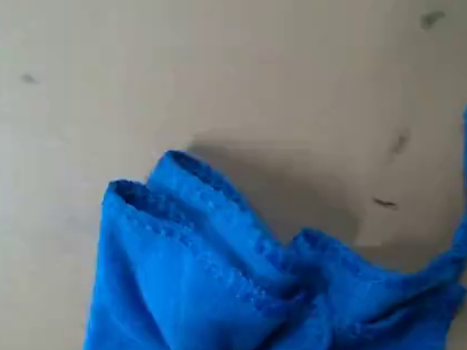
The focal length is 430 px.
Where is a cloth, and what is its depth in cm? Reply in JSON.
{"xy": [196, 282], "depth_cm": 12.7}
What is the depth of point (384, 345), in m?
0.141
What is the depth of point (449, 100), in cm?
12.8
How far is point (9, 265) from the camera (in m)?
0.151
